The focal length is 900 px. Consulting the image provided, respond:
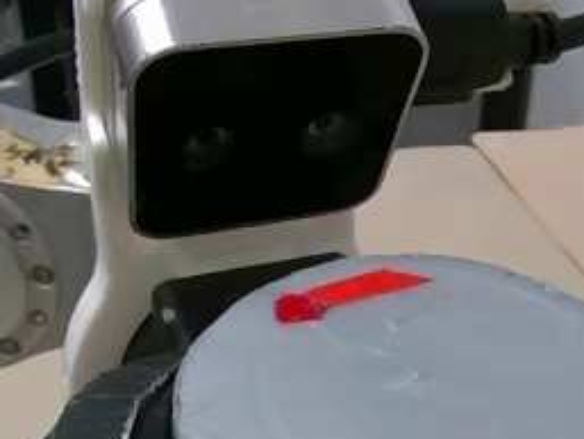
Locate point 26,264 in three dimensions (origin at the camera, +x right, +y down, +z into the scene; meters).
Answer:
(-0.065, 0.011, 0.223)

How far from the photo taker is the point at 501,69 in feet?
0.503

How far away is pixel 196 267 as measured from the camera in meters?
0.154

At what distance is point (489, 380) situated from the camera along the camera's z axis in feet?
0.272

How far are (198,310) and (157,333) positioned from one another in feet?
0.037

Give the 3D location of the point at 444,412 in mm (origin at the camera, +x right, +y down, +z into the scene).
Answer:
(14, 17, 79)

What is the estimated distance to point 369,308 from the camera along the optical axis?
0.311 ft

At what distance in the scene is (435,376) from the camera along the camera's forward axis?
0.083m

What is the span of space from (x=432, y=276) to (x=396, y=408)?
2.5 cm

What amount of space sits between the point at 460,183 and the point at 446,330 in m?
0.560

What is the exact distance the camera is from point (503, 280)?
0.100m

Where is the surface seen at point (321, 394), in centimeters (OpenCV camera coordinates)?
(0.3, 1.6, 8.1)

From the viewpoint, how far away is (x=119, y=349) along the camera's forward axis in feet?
0.528

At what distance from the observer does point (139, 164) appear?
13.0 centimetres

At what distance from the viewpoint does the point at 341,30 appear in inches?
4.74
